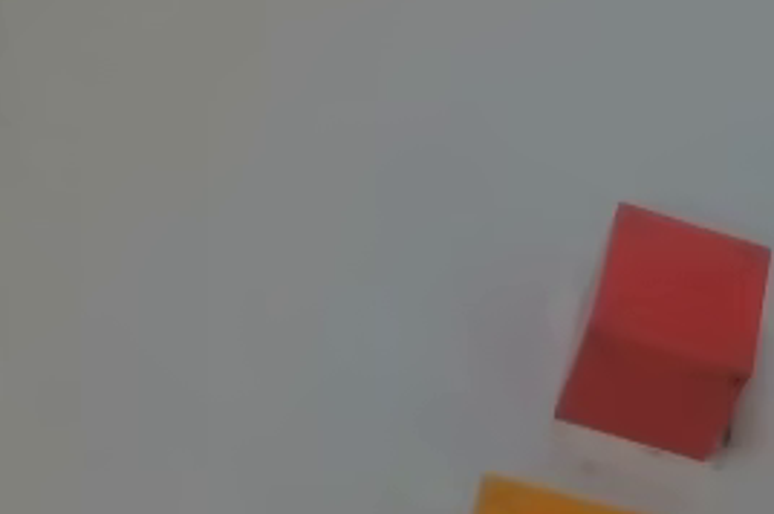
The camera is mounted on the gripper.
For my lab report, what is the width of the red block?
roughly 4.0 cm
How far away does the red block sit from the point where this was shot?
roughly 40.5 cm
